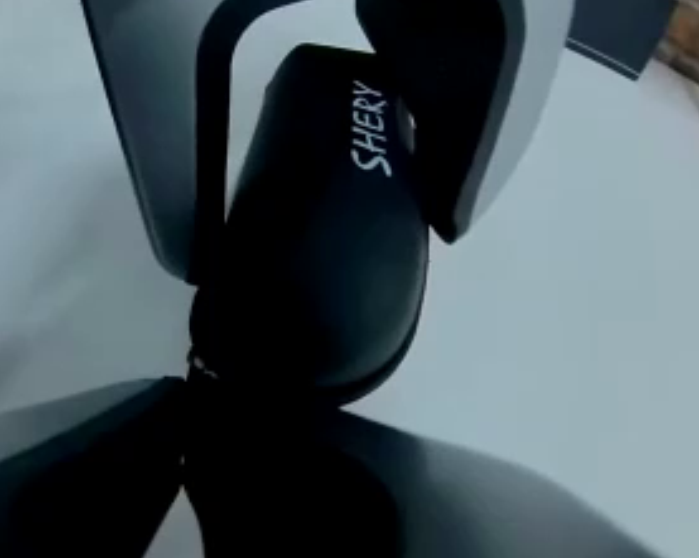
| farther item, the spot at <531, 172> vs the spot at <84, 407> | The spot at <531, 172>. |
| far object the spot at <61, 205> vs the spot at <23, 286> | The spot at <61, 205>. |
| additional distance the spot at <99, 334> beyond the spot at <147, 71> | 0.054 meters. |
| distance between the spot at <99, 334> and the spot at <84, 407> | 0.081 meters. |
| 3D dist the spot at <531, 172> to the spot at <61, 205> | 0.262 meters. |
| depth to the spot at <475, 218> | 0.150 meters. |
